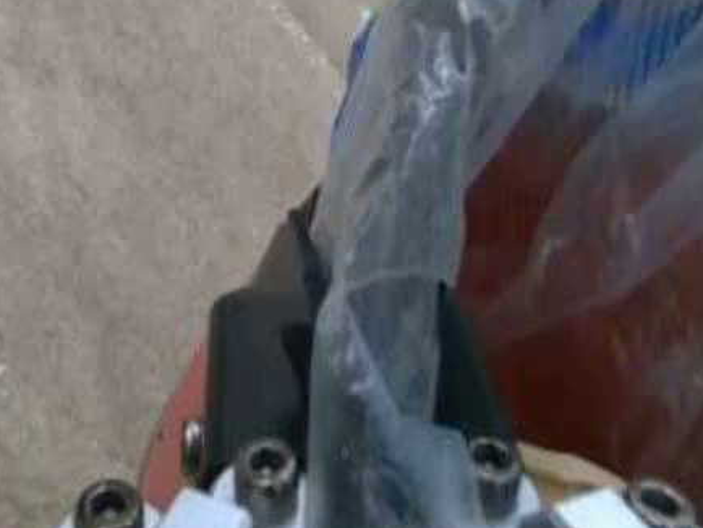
Input: distance from camera to the point at 666,180? [centimeters] No need to be exact. Format: JSON
Output: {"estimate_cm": 19}
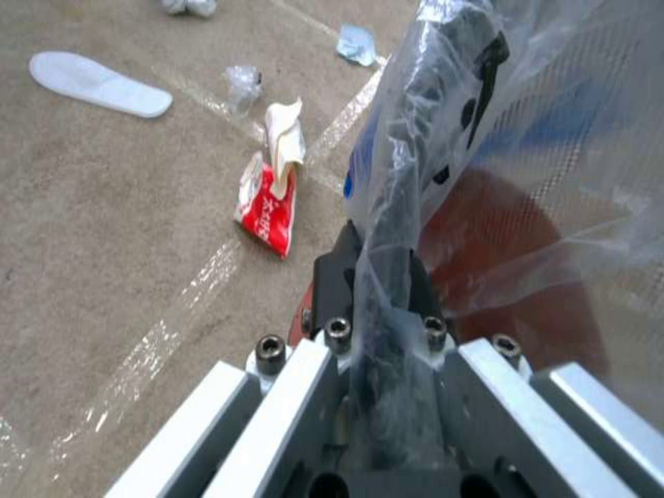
Input: distance from camera to the trash bin at 415,138? [centimeters] No need to be exact. Format: JSON
Output: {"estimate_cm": 11}
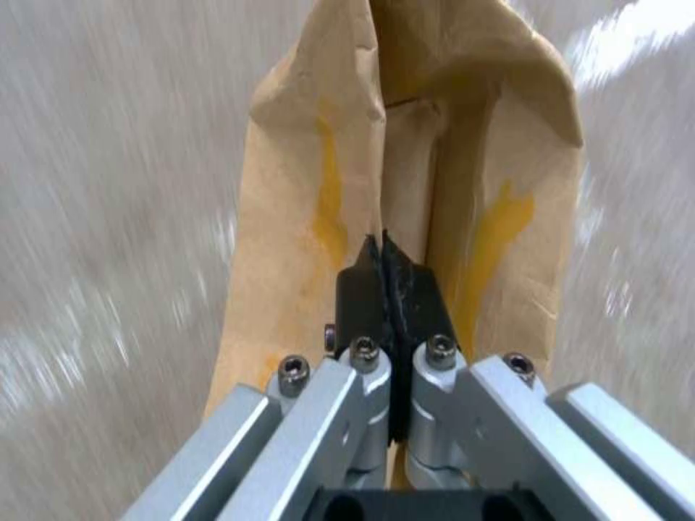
Input: distance from camera to the paper bag at 405,144? [centimeters] No need to be exact. Format: JSON
Output: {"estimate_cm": 18}
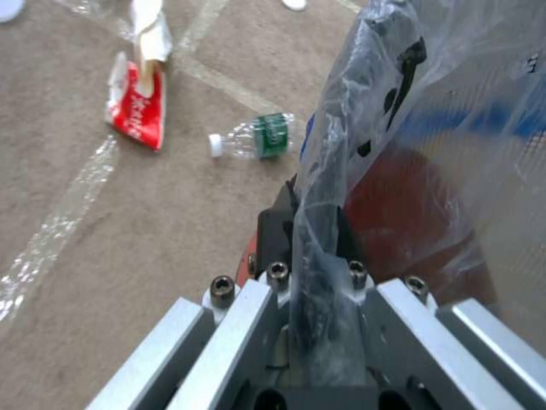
Input: distance from camera to the point at 480,100? [centimeters] No need to be exact. Format: JSON
Output: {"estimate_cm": 15}
